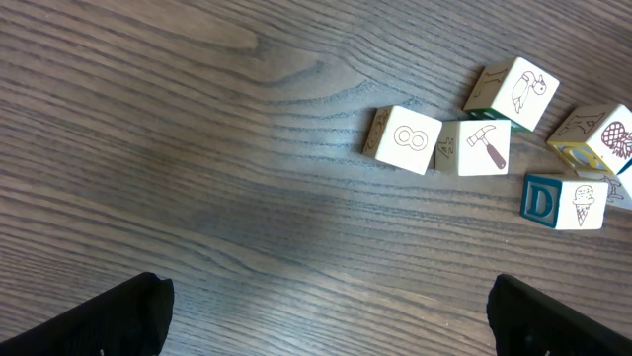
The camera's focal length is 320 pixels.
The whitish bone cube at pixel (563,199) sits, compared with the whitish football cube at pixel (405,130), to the right in the photo.
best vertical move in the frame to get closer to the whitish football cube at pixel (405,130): up
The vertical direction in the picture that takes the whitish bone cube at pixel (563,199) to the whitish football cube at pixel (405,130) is up.
